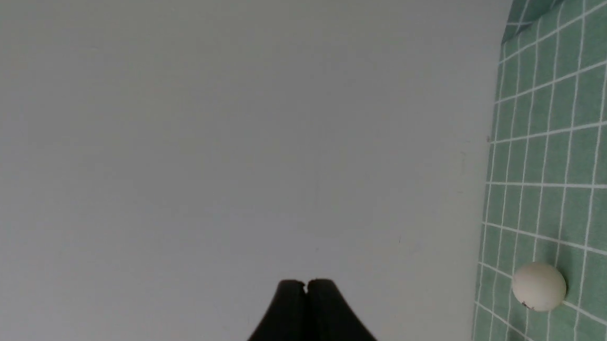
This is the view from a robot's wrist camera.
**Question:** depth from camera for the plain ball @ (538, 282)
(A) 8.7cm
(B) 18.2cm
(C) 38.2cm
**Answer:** C

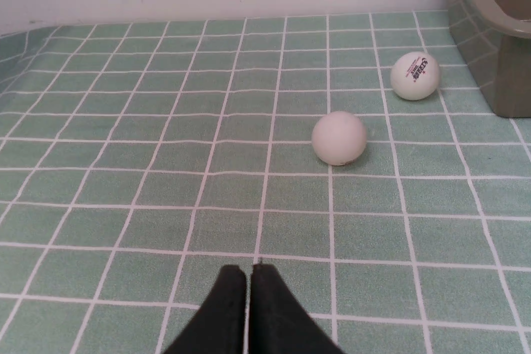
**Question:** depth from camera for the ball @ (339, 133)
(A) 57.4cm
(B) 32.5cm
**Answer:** B

